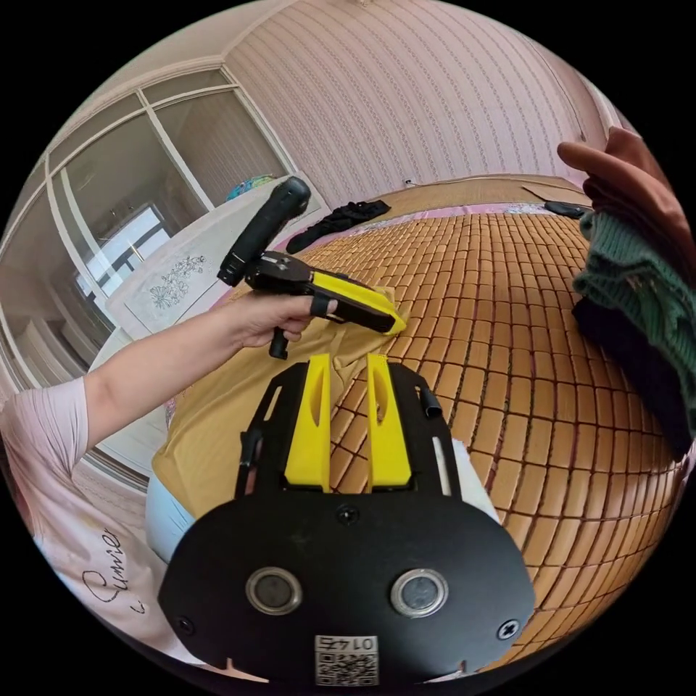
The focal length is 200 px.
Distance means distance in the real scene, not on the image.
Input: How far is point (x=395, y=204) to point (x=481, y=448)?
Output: 114.9 centimeters
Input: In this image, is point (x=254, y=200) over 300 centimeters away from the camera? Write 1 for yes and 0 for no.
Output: 0
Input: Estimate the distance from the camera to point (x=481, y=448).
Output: 13.6 centimeters
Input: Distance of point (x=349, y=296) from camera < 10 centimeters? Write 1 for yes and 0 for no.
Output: 0
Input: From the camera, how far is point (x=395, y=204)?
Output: 88.1 centimeters
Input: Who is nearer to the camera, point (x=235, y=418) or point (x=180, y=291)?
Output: point (x=235, y=418)
